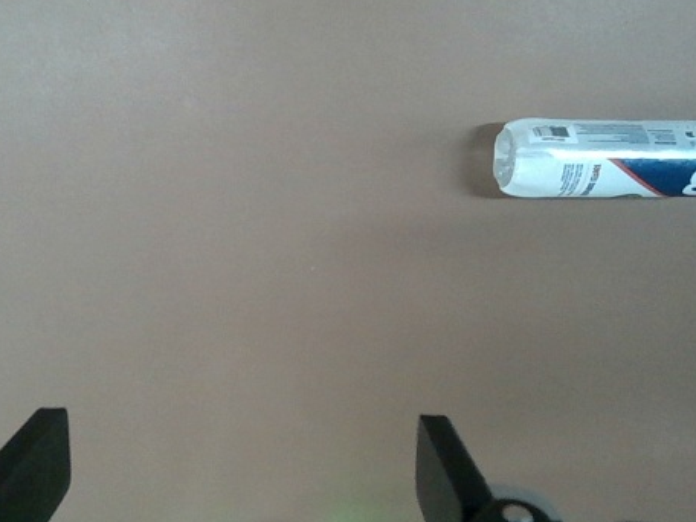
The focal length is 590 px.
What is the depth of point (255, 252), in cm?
62.8
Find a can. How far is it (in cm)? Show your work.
Position in the image: (545, 157)
Endpoints: (622, 121), (622, 196)
Size in pixels = 196 − 121 = 75 px
True size ≈ 6.9 cm
Distance from the camera = focal length × true size / size in pixels = 590 × 6.9 / 75 = 54.3 cm
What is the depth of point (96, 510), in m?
0.702
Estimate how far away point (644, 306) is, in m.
0.646
